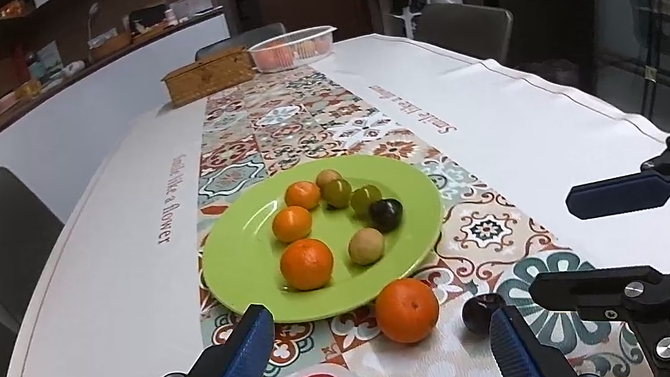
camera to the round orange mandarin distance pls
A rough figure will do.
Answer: 8 inches
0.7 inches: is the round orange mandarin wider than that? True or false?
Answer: True
